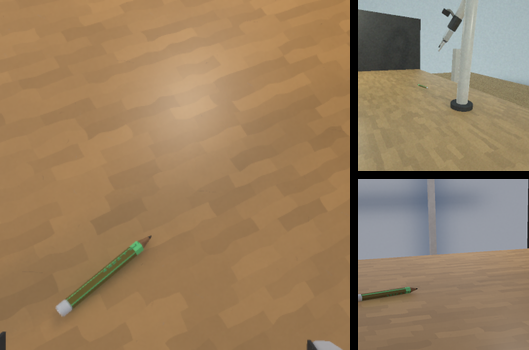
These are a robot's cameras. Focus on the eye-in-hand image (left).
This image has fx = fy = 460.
Between the spot at (291,222) and the pencil at (101,277), what's closest to the camera? Answer: the pencil at (101,277)
Between the spot at (26,51) and the spot at (94,309), what's closest to the camera? Answer: the spot at (94,309)
Between the spot at (315,185) and the spot at (62,243), what's closest to the camera? Answer: the spot at (62,243)
Checking: how far is the spot at (241,326) from my camera right now? Answer: approximately 386 mm
